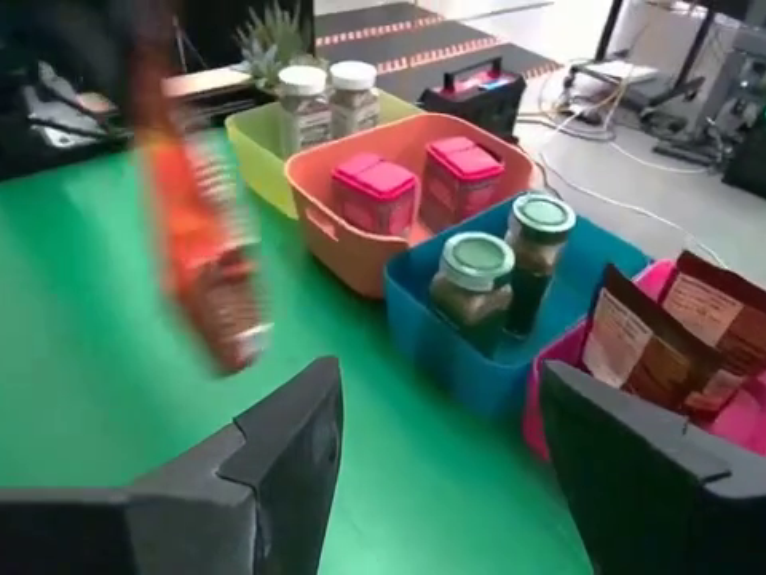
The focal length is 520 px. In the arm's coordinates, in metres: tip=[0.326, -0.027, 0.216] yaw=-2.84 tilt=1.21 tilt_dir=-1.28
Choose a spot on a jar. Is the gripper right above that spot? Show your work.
Jar: pixel (469, 289)
Spot straight below the gripper: below the image
Gap right in the image ≈ 0.038 m
Gap up in the image ≈ 0.172 m
Image right, in the arm's axes = (cos(yaw), sin(yaw)) = (cos(-2.84), sin(-2.84)) = (-0.955, -0.297)
Image up, in the arm's axes = (-sin(yaw), cos(yaw)) = (0.297, -0.955)
Move = gap right * image right + gap up * image up = 0.038 * (-0.955, -0.297) + 0.172 * (0.297, -0.955) = (0.015, -0.176) m
New position = tip + move = (0.326, -0.027) + (0.015, -0.176) = (0.341, -0.203) m
Distance to move = sqrt(0.015^2 + (-0.176)^2) = 0.177 m
Lined up (within 0.02 m)? 0.177 >= 0.02, so no
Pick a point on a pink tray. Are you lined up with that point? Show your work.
Pink tray: pixel (752, 422)
Spot straight below the gripper: below the image
Gap right in the image ≈ 0.252 m
Gap up in the image ≈ 0.146 m
Image right, in the arm's axes = (cos(yaw), sin(yaw)) = (cos(-2.84), sin(-2.84)) = (-0.955, -0.297)
Image up, in the arm's axes = (-sin(yaw), cos(yaw)) = (0.297, -0.955)
Move = gap right * image right + gap up * image up = 0.252 * (-0.955, -0.297) + 0.146 * (0.297, -0.955) = (-0.197, -0.214) m
New position = tip + move = (0.326, -0.027) + (-0.197, -0.214) = (0.129, -0.241) m
Distance to move = sqrt((-0.197)^2 + (-0.214)^2) = 0.291 m
Lined up (within 0.02 m)? 0.291 >= 0.02, so no
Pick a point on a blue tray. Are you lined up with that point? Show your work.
Blue tray: pixel (482, 380)
Spot straight below the gripper: below the image
Gap right in the image ≈ 0.051 m
Gap up in the image ≈ 0.145 m
Image right, in the arm's axes = (cos(yaw), sin(yaw)) = (cos(-2.84), sin(-2.84)) = (-0.955, -0.297)
Image up, in the arm's axes = (-sin(yaw), cos(yaw)) = (0.297, -0.955)
Move = gap right * image right + gap up * image up = 0.051 * (-0.955, -0.297) + 0.145 * (0.297, -0.955) = (-0.006, -0.154) m
New position = tip + move = (0.326, -0.027) + (-0.006, -0.154) = (0.320, -0.181) m
Distance to move = sqrt((-0.006)^2 + (-0.154)^2) = 0.154 m
Lined up (within 0.02 m)? 0.154 >= 0.02, so no
